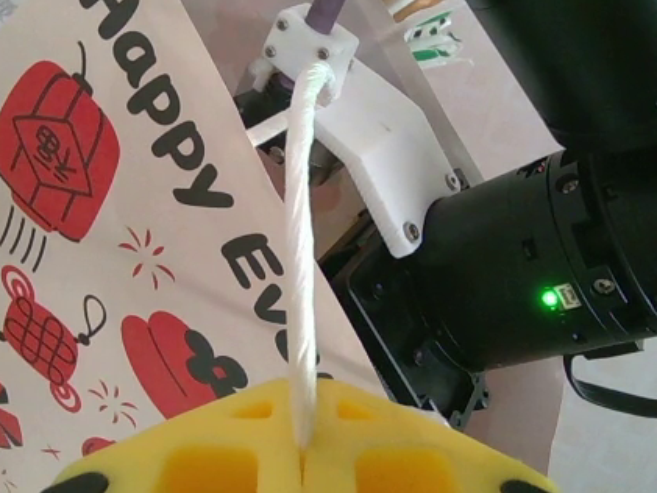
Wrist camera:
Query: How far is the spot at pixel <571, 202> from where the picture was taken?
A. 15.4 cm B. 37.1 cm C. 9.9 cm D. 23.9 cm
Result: A. 15.4 cm
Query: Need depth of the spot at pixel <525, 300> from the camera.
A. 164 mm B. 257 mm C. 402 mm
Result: A. 164 mm
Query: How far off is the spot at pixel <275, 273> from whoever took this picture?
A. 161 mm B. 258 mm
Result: A. 161 mm
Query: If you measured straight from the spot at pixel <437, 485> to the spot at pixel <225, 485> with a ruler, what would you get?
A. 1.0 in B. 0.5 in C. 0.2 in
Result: A. 1.0 in
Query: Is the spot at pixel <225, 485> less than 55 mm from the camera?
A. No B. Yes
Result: A. No
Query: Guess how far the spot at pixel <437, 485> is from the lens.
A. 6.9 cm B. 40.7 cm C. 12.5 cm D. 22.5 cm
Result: A. 6.9 cm
